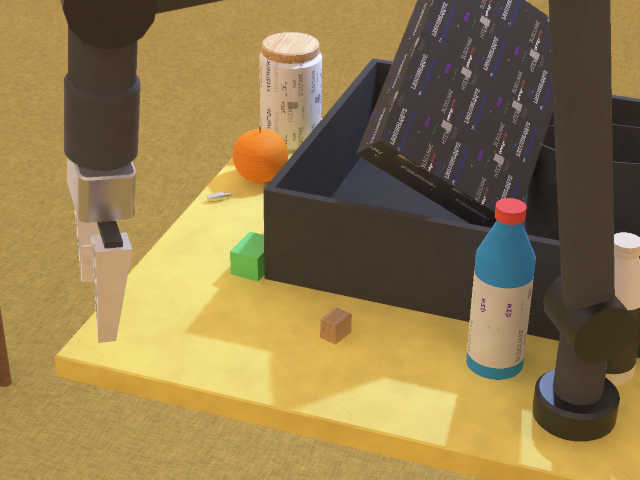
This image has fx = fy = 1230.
Prompt: Which is the far one, the bottle located at (501, 295) or the jar located at (290, 86)?
Response: The jar.

Prompt: How far are the box located at (465, 104) and the surface at (583, 272) from each other, in m?
Response: 0.33m.

Prompt: In this photo, does the box located at (465, 104) lie less than 3m from the point the shot was taken from? True or false?
Response: True.

Prompt: Which would the camera see as farther away: the surface at (606, 265) or the block located at (248, 257)?
Response: The block located at (248, 257).

Prompt: Does the surface at (545, 236) sit beyond the 3m mark from the camera? True or false?
Response: False.

Prompt: What is the true 3D distance from the jar located at (290, 86) to the bottle located at (501, 295), in m?
Response: 0.56m.

